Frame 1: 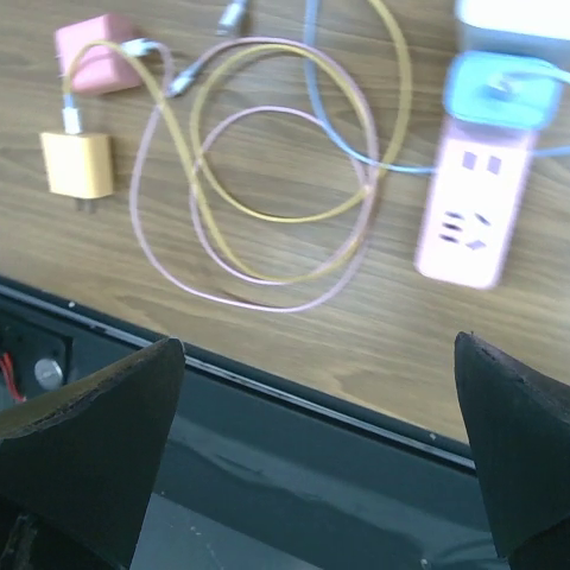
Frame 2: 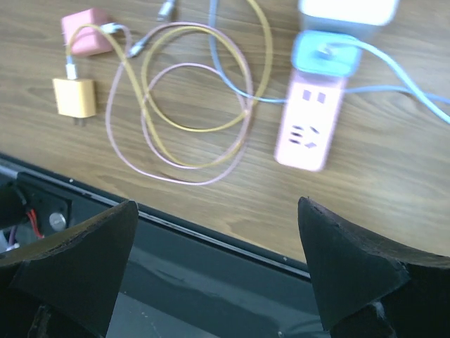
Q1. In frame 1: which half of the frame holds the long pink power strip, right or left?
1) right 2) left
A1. 1) right

